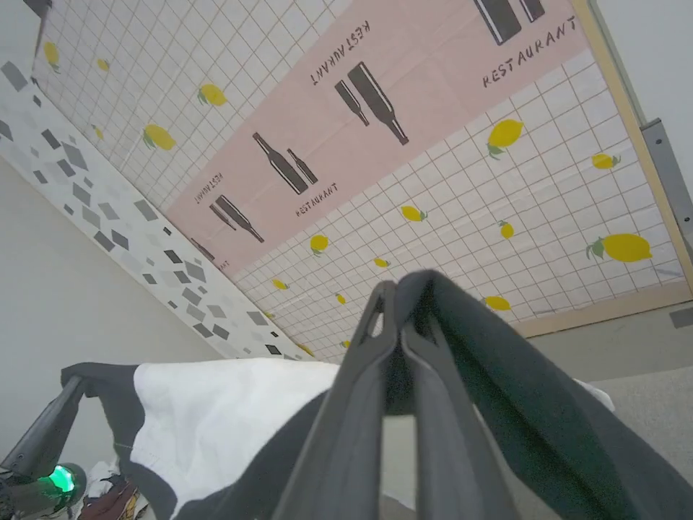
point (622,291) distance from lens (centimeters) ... 75.7
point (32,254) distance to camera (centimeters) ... 159.0
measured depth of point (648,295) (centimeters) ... 73.5
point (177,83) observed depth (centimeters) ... 95.5
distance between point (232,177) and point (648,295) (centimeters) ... 111.3
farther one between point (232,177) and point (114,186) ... point (114,186)
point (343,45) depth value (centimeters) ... 72.0
